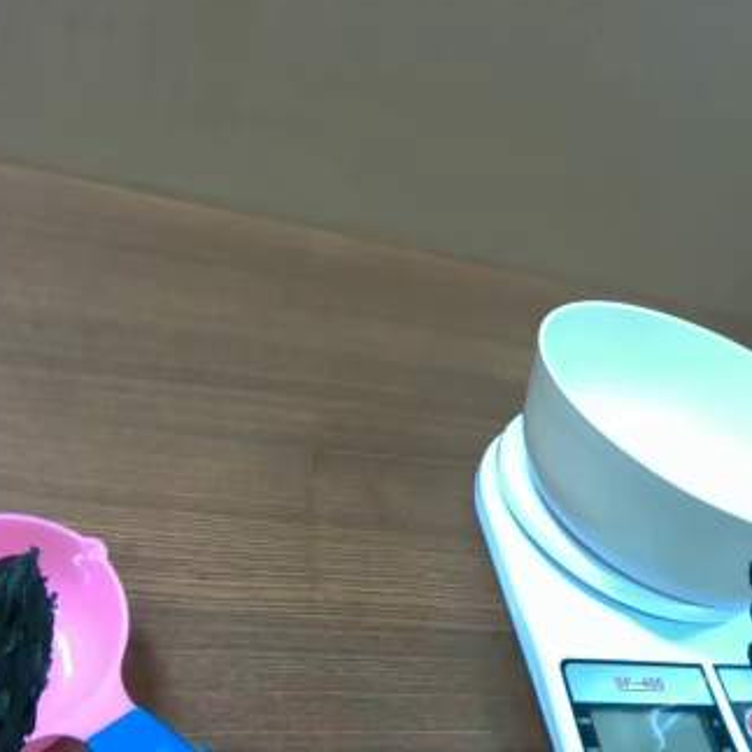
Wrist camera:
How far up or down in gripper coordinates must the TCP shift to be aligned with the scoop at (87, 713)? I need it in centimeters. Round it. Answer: In the tool frame, the vertical correction needed to align with the scoop at (87, 713) is 12 cm down.
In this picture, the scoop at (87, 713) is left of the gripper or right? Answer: Left, I think.
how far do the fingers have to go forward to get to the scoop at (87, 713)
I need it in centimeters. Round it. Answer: I'd say 8 cm.
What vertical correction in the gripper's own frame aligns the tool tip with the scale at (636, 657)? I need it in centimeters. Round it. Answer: The gripper's vertical error to the scale at (636, 657), expressed in its own frame, is 18 cm down.
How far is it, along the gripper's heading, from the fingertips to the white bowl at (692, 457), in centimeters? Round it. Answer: 26 cm in the pointing direction.
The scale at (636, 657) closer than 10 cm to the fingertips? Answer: no
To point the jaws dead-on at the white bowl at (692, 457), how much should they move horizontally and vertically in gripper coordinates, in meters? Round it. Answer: The gripper should go 0.15 m to the right and 0.16 m down.
